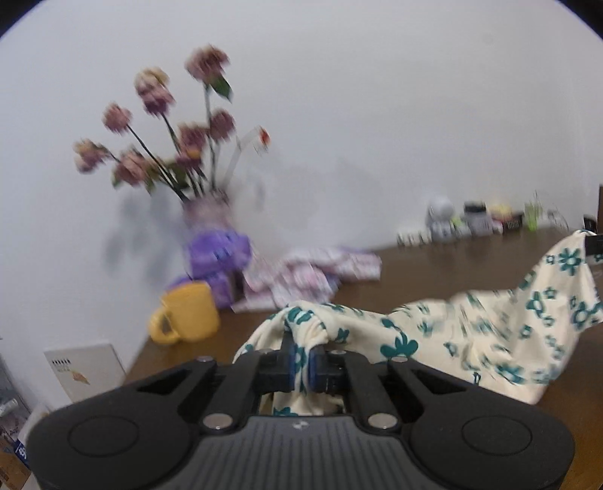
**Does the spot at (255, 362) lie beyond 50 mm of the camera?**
Yes

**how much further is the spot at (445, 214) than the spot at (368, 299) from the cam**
About 260 mm.

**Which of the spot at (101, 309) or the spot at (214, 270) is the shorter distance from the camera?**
The spot at (214, 270) is nearer.

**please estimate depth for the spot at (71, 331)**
Close to 773 mm.

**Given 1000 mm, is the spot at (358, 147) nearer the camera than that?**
Yes

